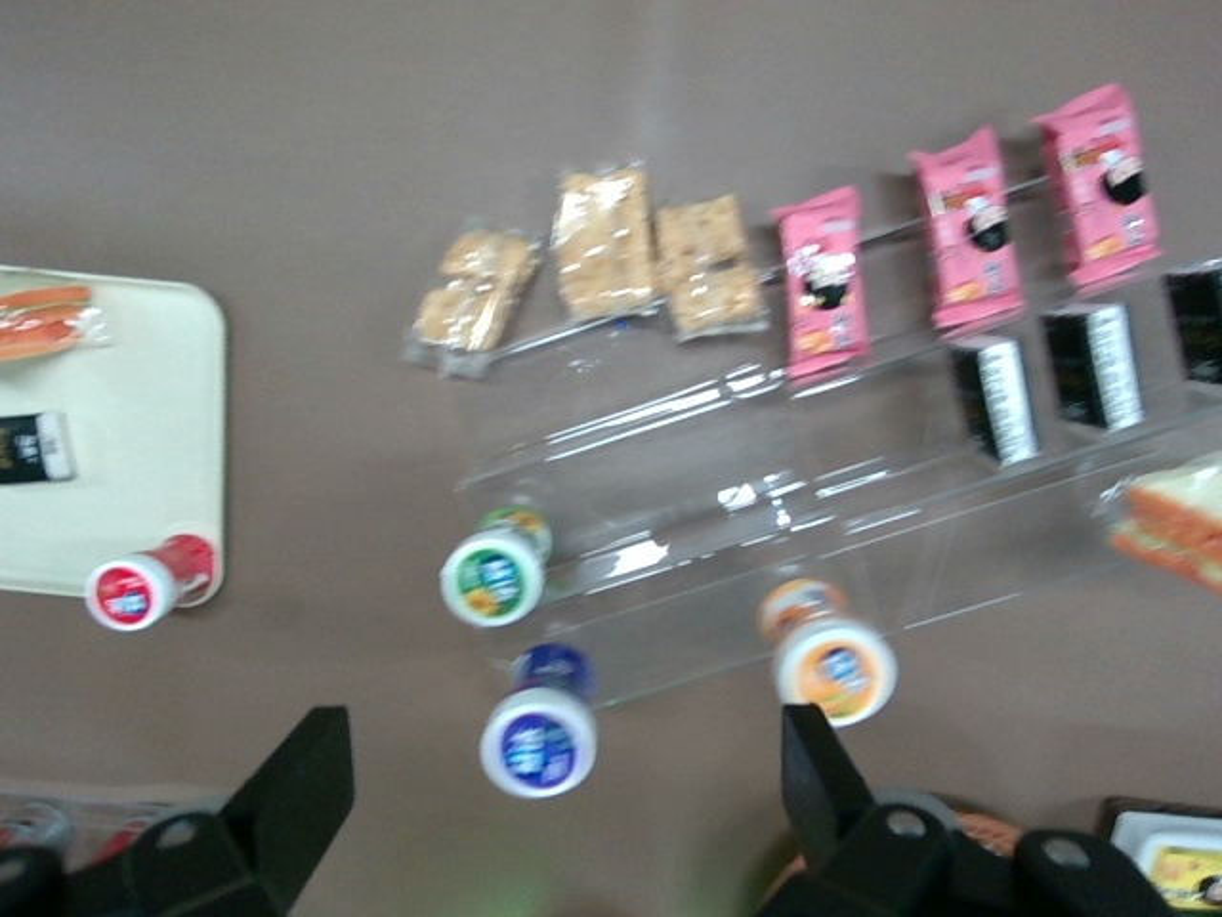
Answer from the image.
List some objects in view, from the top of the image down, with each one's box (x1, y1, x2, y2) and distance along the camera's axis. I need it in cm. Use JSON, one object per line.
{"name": "pink snack packet", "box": [1035, 84, 1161, 290], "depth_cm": 49.2}
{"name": "pink snack packet", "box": [909, 126, 1023, 329], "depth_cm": 50.2}
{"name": "cracker packet", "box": [552, 166, 655, 321], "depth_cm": 53.9}
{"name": "pink snack packet", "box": [773, 185, 869, 378], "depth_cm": 50.1}
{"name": "clear plastic shelf", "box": [456, 193, 1222, 705], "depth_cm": 59.7}
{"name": "cracker packet", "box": [655, 195, 769, 342], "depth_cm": 52.9}
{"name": "cracker packet", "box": [407, 224, 542, 376], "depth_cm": 54.3}
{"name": "white tray", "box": [0, 266, 225, 598], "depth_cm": 59.8}
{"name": "black snack box", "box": [1041, 304, 1144, 430], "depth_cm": 44.0}
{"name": "black snack box", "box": [951, 334, 1039, 466], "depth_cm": 44.0}
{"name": "black snack box", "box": [0, 413, 76, 485], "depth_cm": 57.5}
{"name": "white lid bottle", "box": [439, 506, 552, 627], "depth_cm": 43.5}
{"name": "white lid bottle", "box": [84, 535, 216, 632], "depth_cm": 53.5}
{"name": "white lid bottle", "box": [760, 579, 897, 728], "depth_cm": 37.4}
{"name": "white lid bottle", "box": [479, 644, 598, 799], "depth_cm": 38.6}
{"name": "white tray", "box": [1111, 812, 1222, 877], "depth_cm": 61.9}

